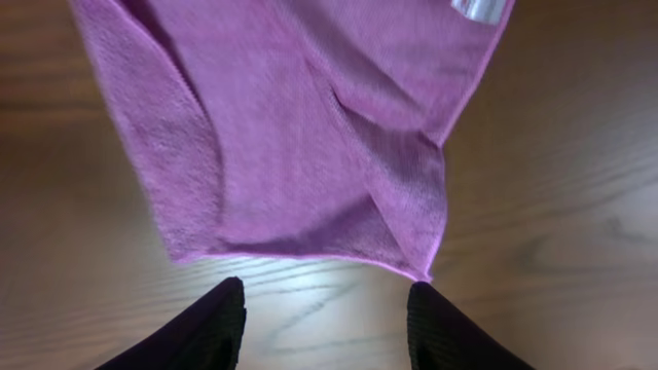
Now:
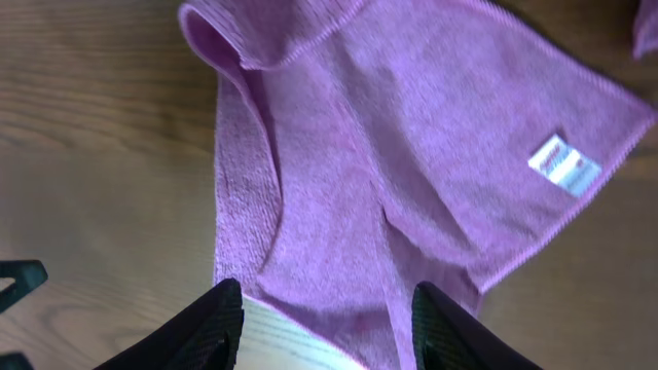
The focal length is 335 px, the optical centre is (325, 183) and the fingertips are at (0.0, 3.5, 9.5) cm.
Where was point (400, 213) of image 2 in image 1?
[352, 90]
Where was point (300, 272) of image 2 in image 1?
[262, 204]
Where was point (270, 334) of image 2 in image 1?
[253, 284]
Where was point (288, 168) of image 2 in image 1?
[209, 92]
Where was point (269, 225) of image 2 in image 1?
[212, 164]
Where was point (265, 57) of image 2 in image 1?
out of view
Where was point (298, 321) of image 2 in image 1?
[278, 253]
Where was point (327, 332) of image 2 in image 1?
[313, 248]
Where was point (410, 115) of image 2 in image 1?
out of view
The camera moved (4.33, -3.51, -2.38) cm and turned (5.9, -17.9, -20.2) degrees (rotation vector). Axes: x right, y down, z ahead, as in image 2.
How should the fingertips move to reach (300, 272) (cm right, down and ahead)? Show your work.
Match in image 1: (262, 204)
Lens distortion: small
Corrected for the turn = (262, 204) rotated by (-5.9, 17.9, 20.2) degrees = (356, 233)
Shift in x = 356 - 300 = 56 px
Pixels from centre = 356 - 325 = 31 px
Depth = (focal length * move right - pixels from centre * move ahead) / shift = (335 * 4.33 - 31 * (-2.38)) / 56 = (1450.55 - (-73.78)) / 56 = 1524.33 / 56 = 27.2 cm
Right of the camera = (x - centre x) * depth / focal length = (300 - 325) * 27.2 / 335 = -2.0 cm
Down from the camera = (y - centre y) * depth / focal length = (272 - 183) * 27.2 / 335 = 7.2 cm
Offset = (right, down, depth) - fingertips = (-2.0, 7.2, 27.2) - (0.0, 3.5, 9.5) = (-2.0, 3.7, 17.7) cm
Would the fingertips close on that exact spot? no
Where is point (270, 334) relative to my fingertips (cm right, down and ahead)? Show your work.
Match in image 1: (253, 284)
Lens distortion: small
Corrected for the turn = (253, 284) rotated by (-5.9, 17.9, 20.2) degrees = (320, 305)
Shift in x = 320 - 270 = 50 px
Pixels from centre = 320 - 325 = -5 px
Depth = (focal length * move right - pixels from centre * move ahead) / shift = (335 * 4.33 - (-5) * (-2.38)) / 50 = (1450.55 - 11.9) / 50 = 1438.65 / 50 = 28.8 cm
Right of the camera = (x - centre x) * depth / focal length = (270 - 325) * 28.8 / 335 = -4.7 cm
Down from the camera = (y - centre y) * depth / focal length = (334 - 183) * 28.8 / 335 = 13.0 cm
Offset = (right, down, depth) - fingertips = (-4.7, 13.0, 28.8) - (0.0, 3.5, 9.5) = (-4.7, 9.5, 19.3) cm
Would the fingertips close on that exact spot? no
